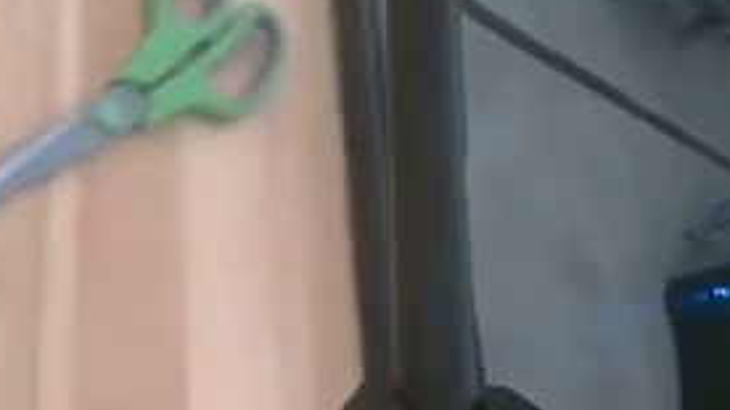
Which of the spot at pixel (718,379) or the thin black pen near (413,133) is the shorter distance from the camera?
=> The thin black pen near (413,133).
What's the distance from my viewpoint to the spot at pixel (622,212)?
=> 262.5 centimeters.
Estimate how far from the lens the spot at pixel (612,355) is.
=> 230.6 centimeters.
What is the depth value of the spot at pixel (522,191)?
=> 222.9 centimeters.
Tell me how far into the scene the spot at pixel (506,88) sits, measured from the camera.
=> 233.9 centimeters.
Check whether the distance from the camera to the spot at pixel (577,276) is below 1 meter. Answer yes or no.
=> No.
